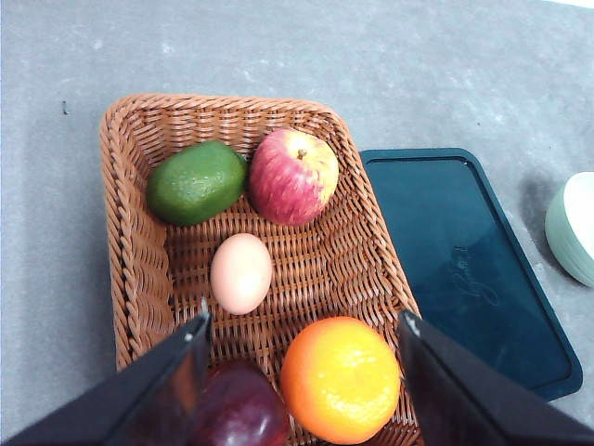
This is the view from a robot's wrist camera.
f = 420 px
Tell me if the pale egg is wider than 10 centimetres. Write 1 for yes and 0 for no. 0
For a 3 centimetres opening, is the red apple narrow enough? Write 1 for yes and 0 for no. 0
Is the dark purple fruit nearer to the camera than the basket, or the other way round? the dark purple fruit
